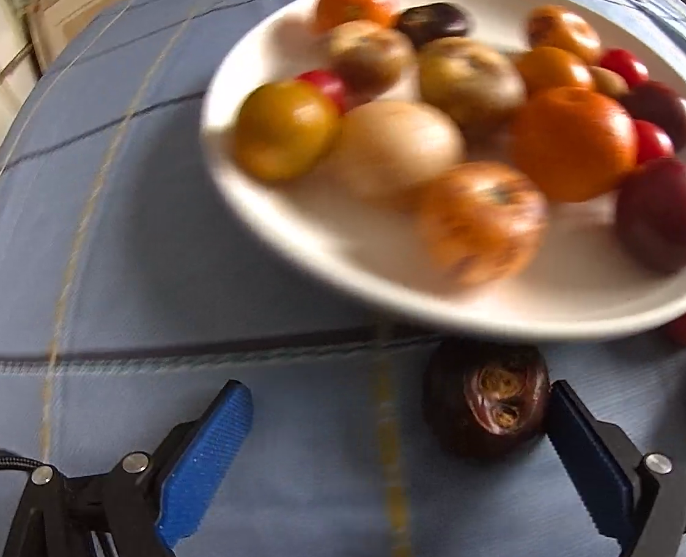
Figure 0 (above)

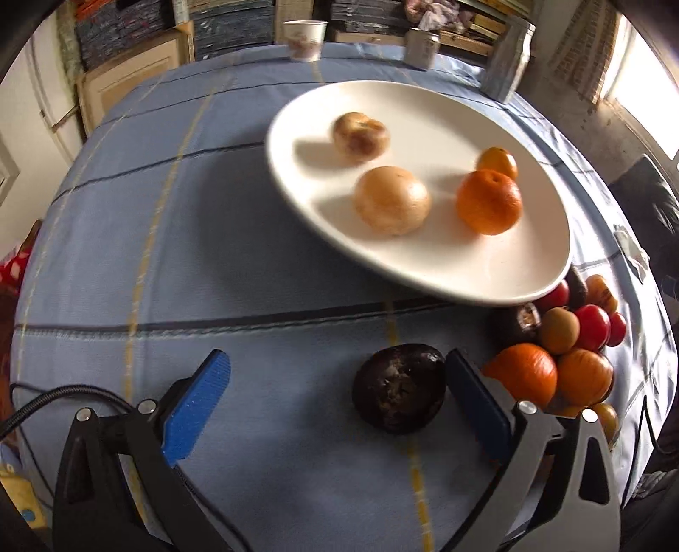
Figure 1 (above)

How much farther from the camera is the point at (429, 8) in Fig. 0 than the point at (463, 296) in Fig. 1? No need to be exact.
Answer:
64 mm
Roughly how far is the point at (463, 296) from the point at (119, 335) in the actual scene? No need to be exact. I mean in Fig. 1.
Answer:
199 mm
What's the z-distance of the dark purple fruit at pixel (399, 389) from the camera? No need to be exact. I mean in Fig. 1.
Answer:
104 mm
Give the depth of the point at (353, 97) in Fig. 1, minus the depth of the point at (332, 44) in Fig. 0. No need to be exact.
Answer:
68 mm
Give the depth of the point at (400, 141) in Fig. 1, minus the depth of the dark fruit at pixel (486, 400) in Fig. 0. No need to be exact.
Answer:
117 mm
